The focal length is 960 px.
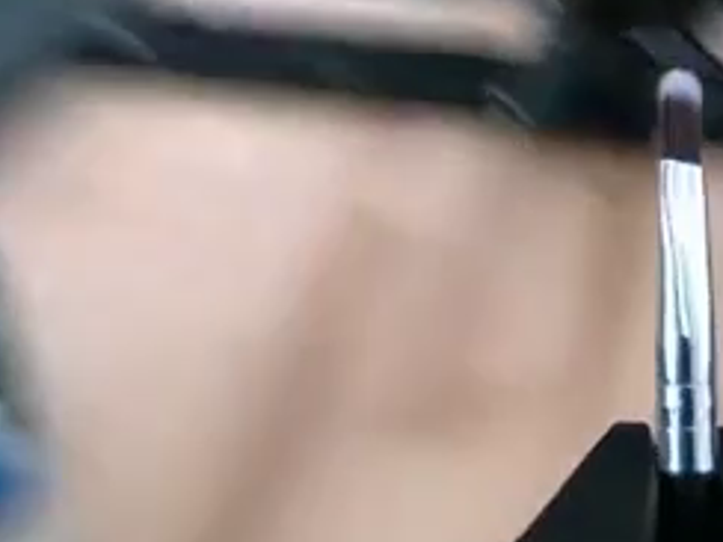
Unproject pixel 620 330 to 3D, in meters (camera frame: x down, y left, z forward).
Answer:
(0.030, -0.130, 0.472)

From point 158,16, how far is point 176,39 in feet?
0.13

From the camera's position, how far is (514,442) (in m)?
0.42

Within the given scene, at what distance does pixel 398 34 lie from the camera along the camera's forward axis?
0.70m

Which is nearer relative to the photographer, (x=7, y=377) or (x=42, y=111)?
(x=7, y=377)

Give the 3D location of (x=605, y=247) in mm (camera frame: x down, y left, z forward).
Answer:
(-14, -136, 523)

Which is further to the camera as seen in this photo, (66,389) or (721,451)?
(66,389)

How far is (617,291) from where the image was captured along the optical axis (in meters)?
0.49

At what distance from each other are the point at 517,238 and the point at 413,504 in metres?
0.19

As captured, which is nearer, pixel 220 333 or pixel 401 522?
pixel 401 522

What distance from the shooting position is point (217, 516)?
0.41 meters

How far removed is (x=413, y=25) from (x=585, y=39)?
0.17 meters

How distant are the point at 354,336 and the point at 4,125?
306 millimetres

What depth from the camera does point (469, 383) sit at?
1.490ft

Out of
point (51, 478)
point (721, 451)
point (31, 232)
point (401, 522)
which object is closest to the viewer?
point (721, 451)

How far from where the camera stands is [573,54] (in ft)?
1.94

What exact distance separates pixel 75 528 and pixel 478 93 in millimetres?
361

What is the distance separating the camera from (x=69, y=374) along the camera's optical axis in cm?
48.8

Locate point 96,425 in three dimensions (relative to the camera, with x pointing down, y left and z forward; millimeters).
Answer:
(69, 113, 461)

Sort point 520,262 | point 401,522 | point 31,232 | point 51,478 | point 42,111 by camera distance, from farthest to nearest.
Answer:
point 42,111 → point 31,232 → point 520,262 → point 51,478 → point 401,522

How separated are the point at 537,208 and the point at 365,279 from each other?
113mm

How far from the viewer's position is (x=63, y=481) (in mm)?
439

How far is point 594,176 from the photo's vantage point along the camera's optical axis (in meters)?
0.57
